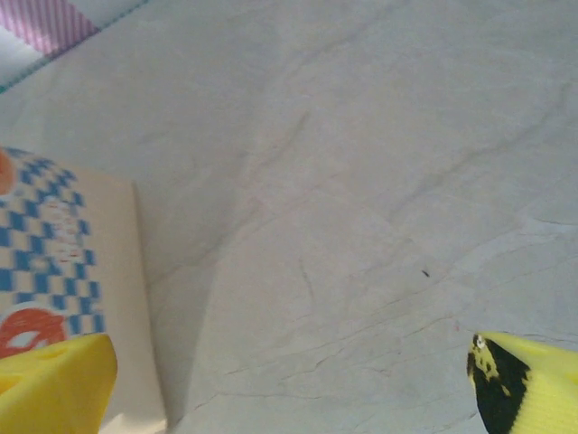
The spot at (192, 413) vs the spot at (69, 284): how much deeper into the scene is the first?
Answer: 8.1cm
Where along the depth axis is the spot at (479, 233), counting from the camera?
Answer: 27.2cm
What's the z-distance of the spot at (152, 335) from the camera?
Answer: 33.5cm
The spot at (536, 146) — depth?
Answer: 27.4cm
